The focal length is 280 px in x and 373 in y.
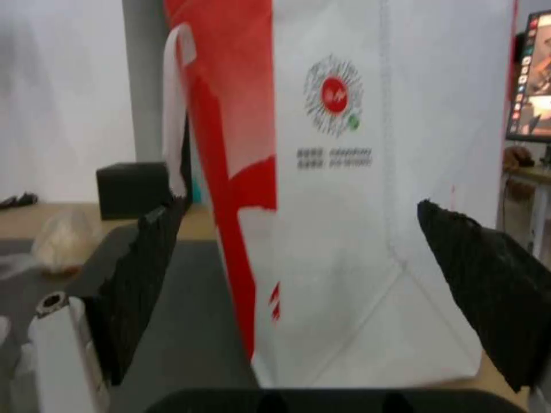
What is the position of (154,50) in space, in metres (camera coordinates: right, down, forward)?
(-0.380, -0.366, 0.878)

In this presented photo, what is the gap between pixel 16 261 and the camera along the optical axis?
0.488 meters

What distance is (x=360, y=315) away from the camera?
0.226 metres

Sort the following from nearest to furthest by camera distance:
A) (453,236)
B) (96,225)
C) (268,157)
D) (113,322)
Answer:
(113,322), (453,236), (268,157), (96,225)

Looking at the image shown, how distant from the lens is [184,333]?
0.351 meters

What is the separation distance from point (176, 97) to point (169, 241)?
17.3 centimetres

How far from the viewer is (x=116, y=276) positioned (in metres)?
0.078

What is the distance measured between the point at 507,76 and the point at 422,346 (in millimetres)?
182

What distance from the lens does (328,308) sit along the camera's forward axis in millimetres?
220

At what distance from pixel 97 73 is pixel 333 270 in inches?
33.30

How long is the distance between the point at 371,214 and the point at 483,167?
0.337 ft

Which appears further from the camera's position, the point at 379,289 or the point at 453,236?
the point at 379,289

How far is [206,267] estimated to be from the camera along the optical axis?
49.1 cm

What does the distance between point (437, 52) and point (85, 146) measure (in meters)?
0.918

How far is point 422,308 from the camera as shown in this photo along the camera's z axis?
0.773ft

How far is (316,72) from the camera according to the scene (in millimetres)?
199

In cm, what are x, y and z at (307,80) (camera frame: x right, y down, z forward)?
(2.3, -6.7, 19.9)

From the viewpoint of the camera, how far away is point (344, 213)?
0.213 m

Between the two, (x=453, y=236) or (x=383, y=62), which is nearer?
(x=453, y=236)

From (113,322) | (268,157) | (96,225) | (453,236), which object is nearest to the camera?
(113,322)

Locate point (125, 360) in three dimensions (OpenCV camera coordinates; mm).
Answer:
(-43, 34, 81)

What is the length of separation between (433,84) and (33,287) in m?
0.557

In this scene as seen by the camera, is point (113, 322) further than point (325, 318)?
No
